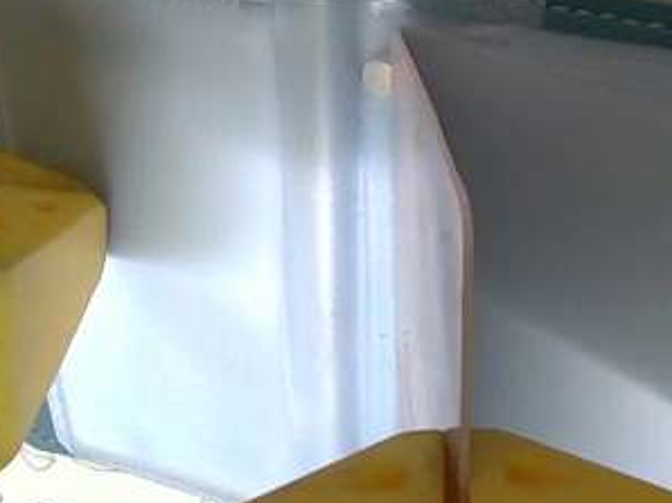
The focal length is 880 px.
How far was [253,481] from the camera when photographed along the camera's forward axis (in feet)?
0.55

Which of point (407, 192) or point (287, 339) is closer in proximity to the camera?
point (407, 192)

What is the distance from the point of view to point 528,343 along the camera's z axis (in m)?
0.13

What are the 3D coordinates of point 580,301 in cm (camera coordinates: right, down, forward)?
(3.4, 0.7, 12.3)

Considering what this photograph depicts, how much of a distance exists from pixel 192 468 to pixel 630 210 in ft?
0.33

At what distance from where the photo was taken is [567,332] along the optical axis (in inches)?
4.96

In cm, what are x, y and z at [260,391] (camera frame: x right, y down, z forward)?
(-1.2, 2.3, 15.4)

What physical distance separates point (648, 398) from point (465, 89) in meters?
0.05

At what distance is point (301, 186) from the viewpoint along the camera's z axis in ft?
0.43

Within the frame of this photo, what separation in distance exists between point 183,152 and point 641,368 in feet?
0.24

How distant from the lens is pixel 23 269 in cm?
11.9

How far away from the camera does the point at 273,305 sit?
0.470 feet

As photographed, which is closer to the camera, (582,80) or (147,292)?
(582,80)

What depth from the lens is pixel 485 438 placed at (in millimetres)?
89

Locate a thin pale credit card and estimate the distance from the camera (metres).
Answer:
[443, 249], 0.121 metres

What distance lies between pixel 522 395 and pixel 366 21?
0.06 metres

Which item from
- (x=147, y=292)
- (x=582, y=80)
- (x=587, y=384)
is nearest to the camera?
(x=582, y=80)

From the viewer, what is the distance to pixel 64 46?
139 mm
